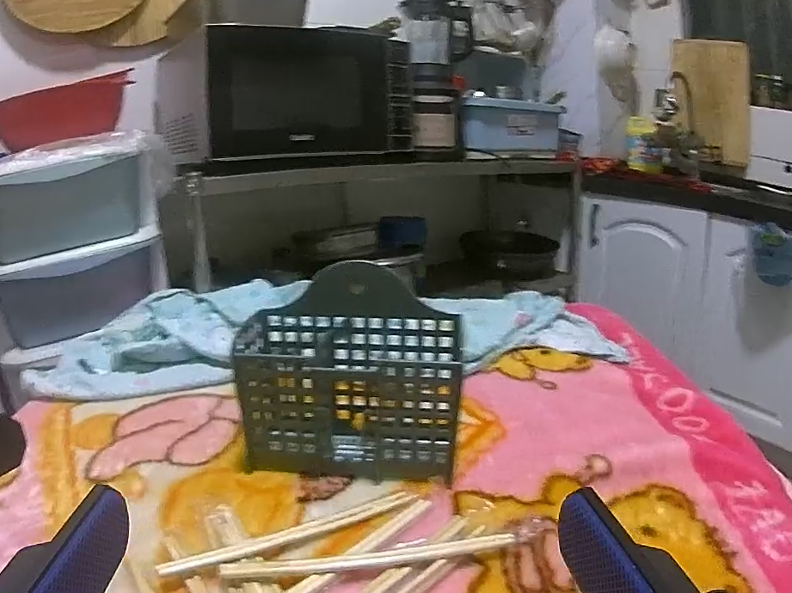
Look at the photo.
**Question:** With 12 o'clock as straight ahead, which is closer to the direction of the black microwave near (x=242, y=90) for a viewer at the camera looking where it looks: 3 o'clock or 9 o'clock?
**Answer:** 9 o'clock

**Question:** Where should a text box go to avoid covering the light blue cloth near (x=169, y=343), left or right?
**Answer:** right

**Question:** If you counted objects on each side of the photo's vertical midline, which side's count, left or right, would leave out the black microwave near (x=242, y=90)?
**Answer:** right

